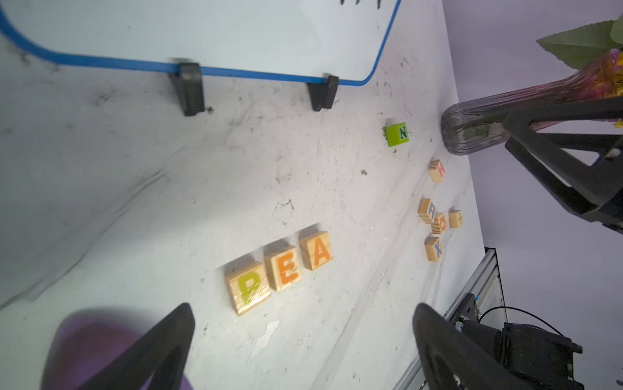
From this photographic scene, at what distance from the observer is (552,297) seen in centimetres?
55.2

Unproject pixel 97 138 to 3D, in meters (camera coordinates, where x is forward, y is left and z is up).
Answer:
(0.143, 0.137, 0.033)

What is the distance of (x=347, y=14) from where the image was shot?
0.683 ft

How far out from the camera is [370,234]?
299 mm

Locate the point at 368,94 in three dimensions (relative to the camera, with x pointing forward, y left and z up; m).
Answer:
(0.323, -0.091, 0.135)

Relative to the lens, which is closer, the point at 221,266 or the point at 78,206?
the point at 78,206

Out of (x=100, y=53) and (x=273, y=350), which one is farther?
(x=273, y=350)

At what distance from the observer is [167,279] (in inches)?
6.26

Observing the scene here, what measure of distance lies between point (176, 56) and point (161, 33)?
1.4cm

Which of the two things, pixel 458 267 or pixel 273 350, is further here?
pixel 458 267

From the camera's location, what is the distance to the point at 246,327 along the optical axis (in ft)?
0.623

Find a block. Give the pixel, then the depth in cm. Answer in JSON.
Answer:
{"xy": [316, 252], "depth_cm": 22.4}

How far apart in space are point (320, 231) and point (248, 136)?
0.392 feet

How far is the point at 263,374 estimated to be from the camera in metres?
0.195

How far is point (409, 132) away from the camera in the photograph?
15.21 inches

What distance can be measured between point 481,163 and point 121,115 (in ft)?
2.414

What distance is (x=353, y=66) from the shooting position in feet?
0.817

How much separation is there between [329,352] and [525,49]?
0.703 metres
